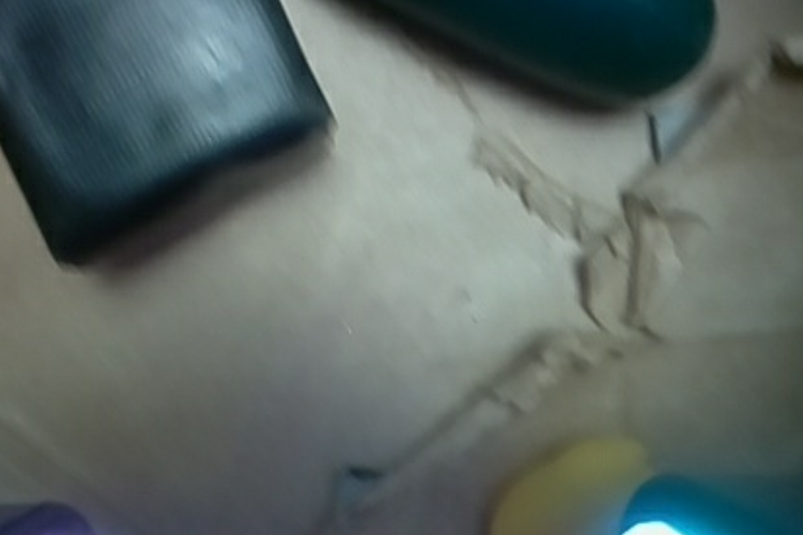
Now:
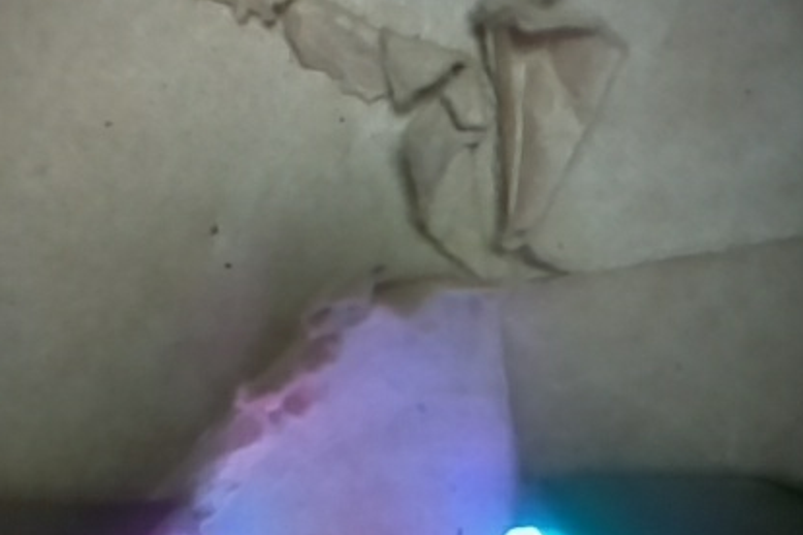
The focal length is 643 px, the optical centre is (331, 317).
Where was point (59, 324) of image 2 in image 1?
[365, 343]
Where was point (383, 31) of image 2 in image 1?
[577, 199]
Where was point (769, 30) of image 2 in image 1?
[780, 219]
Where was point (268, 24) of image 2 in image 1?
[511, 186]
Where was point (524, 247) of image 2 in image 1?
[644, 326]
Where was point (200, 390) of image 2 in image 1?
[447, 390]
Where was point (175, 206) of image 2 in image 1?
[446, 281]
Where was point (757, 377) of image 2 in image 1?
[760, 407]
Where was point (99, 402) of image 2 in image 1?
[384, 392]
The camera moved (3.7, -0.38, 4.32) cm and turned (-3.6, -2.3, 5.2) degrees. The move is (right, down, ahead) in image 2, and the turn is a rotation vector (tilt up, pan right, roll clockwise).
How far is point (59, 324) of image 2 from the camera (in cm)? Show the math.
Same point in image 1: (365, 343)
Lens distortion: small
Corrected for the turn = (365, 343) rotated by (3.6, 2.3, -5.2) degrees = (391, 298)
Shift in x = 391 - 59 = 332 px
Pixels from centre = 391 - 331 = 60 px
Depth = (focal length × move right - pixels from centre × move ahead) / shift = (643 × 3.7 - 60 × 4.32) / 332 = (2379.1 - 259.2) / 332 = 2119.9 / 332 = 6.4 cm
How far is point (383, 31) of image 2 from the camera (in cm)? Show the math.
Same point in image 1: (577, 199)
Lens distortion: small
Corrected for the turn = (577, 199) rotated by (3.6, 2.3, -5.2) degrees = (597, 131)
Shift in x = 597 - 383 = 214 px
Pixels from centre = 597 - 331 = 266 px
Depth = (focal length × move right - pixels from centre × move ahead) / shift = (643 × 3.7 - 266 × 4.32) / 214 = (2379.1 - 1149.12) / 214 = 1229.98 / 214 = 5.7 cm
